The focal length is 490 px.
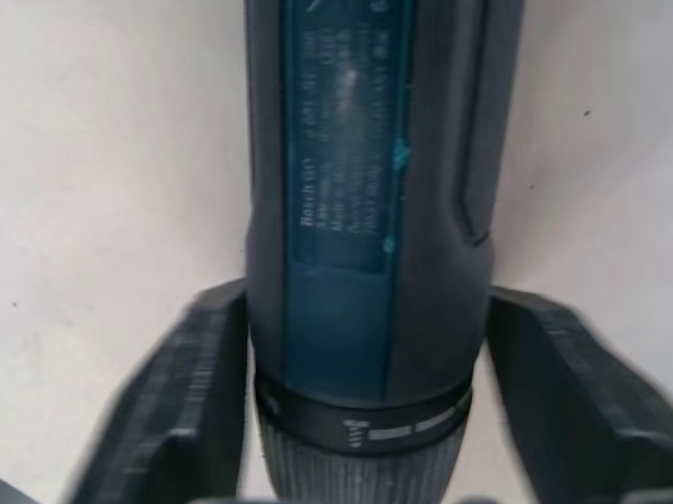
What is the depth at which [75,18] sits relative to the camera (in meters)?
0.075

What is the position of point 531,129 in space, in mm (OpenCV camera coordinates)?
(31, -19, 75)

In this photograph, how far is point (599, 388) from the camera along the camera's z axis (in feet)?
0.207

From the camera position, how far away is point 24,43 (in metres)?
0.077

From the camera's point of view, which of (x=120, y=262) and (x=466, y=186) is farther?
(x=120, y=262)

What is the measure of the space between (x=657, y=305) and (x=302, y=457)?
6.8cm

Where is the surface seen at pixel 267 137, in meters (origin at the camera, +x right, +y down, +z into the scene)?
(-0.009, -0.015, 0.062)

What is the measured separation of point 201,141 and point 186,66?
0.012 metres

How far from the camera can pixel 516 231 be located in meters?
0.083

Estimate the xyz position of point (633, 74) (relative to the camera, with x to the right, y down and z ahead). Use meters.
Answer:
(0.044, -0.026, 0.070)

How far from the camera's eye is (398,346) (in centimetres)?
6.7

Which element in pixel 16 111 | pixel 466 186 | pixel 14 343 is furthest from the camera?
pixel 14 343

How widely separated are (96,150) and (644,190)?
93mm

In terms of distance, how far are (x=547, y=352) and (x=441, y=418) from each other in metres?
0.019

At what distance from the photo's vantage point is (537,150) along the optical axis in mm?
77

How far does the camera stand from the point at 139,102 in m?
0.080

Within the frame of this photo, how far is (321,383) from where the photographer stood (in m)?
0.071

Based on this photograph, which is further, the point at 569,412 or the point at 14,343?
the point at 14,343

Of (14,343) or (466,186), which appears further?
(14,343)

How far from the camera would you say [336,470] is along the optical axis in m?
0.076

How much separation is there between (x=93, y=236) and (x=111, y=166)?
0.016m

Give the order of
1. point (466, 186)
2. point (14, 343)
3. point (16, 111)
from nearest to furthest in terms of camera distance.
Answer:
point (466, 186), point (16, 111), point (14, 343)

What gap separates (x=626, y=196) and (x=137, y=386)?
0.262 feet
